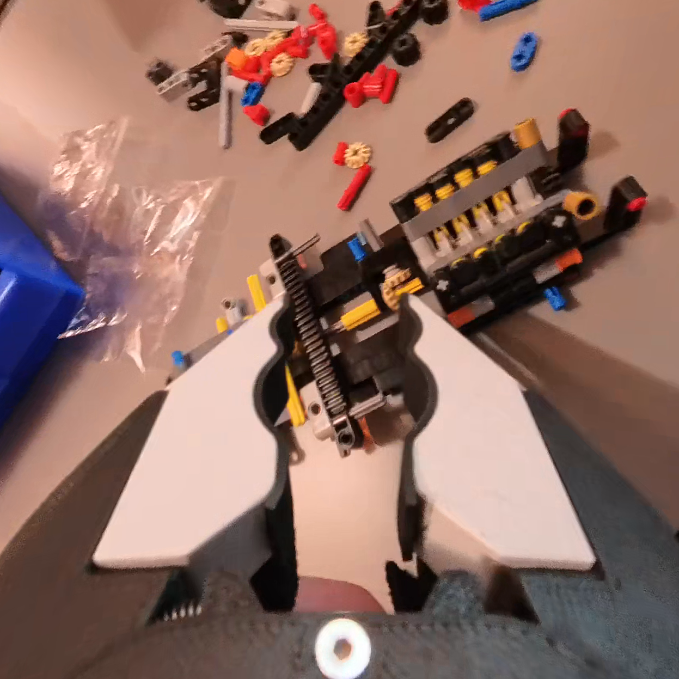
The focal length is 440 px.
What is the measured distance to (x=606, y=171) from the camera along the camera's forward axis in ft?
0.543

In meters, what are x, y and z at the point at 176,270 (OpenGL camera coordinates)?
(-0.086, 0.036, -0.234)

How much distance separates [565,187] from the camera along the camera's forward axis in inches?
6.70

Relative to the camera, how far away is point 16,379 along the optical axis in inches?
10.32

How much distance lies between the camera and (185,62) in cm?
27.8

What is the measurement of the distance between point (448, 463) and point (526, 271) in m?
0.098

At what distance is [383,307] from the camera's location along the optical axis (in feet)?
0.571

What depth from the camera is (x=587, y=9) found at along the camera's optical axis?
0.590ft

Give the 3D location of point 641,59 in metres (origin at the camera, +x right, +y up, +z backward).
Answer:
(0.116, 0.107, -0.168)

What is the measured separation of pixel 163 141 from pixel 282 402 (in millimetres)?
234

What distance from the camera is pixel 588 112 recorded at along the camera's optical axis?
0.172 m

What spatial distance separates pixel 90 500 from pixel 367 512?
12.7 centimetres

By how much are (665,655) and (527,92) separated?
0.198 meters

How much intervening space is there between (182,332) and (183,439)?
0.548 ft

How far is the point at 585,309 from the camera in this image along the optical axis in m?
0.160

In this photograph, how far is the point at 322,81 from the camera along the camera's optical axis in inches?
8.85

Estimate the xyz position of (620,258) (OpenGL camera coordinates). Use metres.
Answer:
(0.102, 0.029, -0.158)

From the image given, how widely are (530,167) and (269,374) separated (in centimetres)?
11.7
